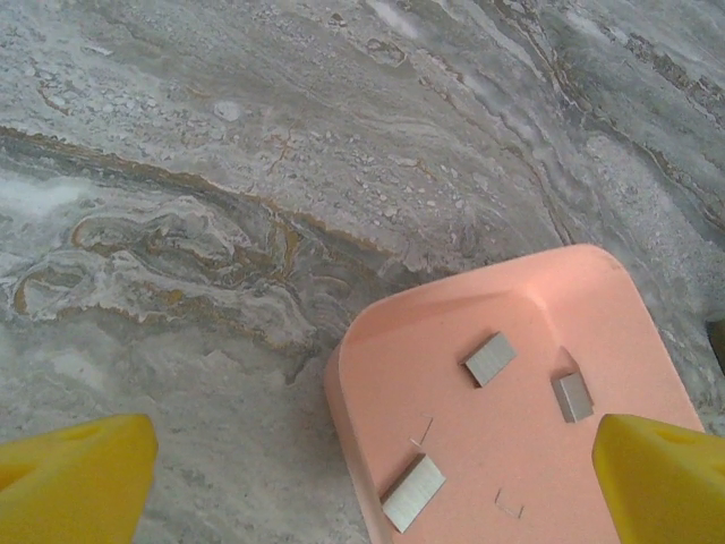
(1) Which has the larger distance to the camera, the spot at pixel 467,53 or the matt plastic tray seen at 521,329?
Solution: The spot at pixel 467,53 is the more distant one.
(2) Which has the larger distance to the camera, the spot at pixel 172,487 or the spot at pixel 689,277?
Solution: The spot at pixel 689,277 is the more distant one.
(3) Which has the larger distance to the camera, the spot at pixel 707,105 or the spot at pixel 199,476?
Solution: The spot at pixel 707,105 is the more distant one.
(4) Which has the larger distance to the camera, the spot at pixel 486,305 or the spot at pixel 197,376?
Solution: The spot at pixel 486,305 is the more distant one.
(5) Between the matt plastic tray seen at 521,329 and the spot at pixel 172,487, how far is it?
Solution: About 153 mm, straight-line.
